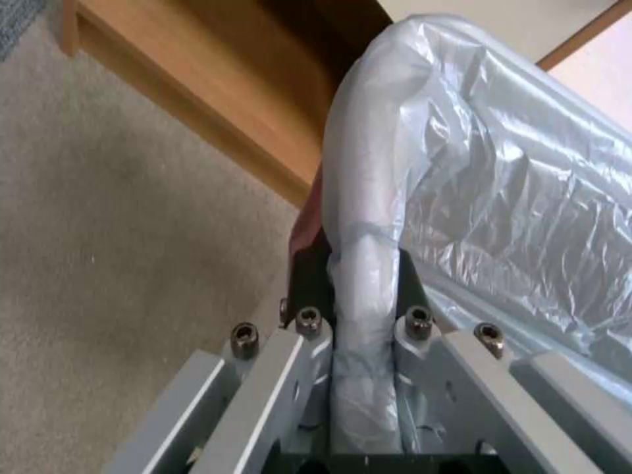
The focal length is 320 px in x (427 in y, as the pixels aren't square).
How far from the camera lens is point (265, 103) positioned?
45.7cm

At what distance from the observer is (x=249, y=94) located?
0.441m

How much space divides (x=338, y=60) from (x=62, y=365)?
1.755 feet

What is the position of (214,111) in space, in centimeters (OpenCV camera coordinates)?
(-12.7, -12.0, 40.2)

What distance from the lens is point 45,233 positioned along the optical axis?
320 millimetres

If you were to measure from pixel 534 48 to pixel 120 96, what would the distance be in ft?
1.481

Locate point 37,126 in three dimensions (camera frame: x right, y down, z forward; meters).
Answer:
(-0.295, -0.089, 0.337)

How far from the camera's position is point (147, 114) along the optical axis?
412mm

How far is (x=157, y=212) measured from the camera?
0.393 metres

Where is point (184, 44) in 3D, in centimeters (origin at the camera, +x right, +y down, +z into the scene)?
(-16.3, -18.1, 39.5)

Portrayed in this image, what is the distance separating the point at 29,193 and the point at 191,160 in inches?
6.80

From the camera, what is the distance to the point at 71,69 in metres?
0.370

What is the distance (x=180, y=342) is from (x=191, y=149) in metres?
0.193

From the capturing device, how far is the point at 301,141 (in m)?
0.483

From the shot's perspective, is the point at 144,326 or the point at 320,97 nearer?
the point at 144,326

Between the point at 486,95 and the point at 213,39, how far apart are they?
0.397 meters

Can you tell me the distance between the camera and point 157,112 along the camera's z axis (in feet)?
1.379

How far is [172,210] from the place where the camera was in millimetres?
404

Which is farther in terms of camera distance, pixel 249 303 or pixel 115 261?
pixel 249 303

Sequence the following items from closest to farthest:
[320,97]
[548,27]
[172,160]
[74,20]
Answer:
[548,27]
[74,20]
[172,160]
[320,97]

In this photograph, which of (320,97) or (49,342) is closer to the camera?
(49,342)

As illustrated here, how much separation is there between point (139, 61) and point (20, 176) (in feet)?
0.485

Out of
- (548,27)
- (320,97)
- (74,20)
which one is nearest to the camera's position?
(548,27)
